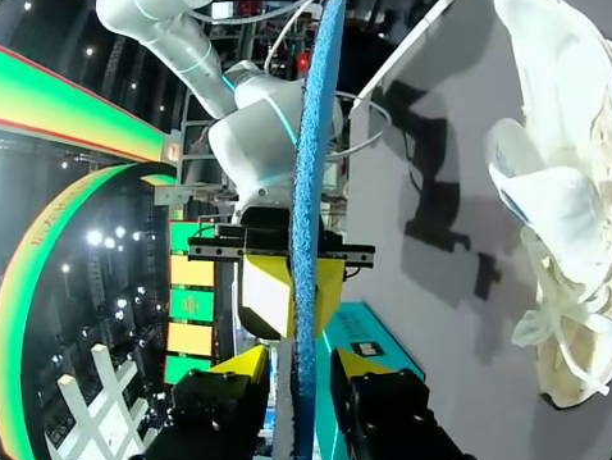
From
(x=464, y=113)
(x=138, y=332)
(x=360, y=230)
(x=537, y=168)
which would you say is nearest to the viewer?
(x=537, y=168)

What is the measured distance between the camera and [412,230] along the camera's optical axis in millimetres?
467

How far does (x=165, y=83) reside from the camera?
593.6cm

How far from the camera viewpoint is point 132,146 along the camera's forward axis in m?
5.126

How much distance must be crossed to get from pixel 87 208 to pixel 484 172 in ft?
19.906

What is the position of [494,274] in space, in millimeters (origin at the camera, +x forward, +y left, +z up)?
(250, -213, -47)

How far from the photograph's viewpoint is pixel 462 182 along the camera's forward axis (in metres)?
0.321

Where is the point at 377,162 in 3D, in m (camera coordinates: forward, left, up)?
(0.662, -0.179, 0.175)

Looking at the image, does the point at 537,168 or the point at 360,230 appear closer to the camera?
the point at 537,168

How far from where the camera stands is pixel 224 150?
336 mm

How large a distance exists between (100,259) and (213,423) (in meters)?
6.542

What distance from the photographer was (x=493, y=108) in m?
0.245

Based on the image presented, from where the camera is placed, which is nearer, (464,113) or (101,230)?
(464,113)

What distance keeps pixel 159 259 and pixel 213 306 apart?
2.023 meters

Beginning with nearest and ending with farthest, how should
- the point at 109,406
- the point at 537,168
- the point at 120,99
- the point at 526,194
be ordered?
the point at 526,194 < the point at 537,168 < the point at 109,406 < the point at 120,99

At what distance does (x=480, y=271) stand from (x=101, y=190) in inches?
238.06

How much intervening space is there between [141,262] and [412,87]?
7.509 meters

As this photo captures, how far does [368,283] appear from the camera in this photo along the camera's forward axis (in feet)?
2.257

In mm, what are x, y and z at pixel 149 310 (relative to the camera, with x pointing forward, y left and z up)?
(6507, 4451, -2204)

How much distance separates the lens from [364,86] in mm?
1829

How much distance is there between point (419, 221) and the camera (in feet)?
1.455

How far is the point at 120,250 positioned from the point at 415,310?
6.879 metres

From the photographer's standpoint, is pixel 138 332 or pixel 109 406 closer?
pixel 109 406
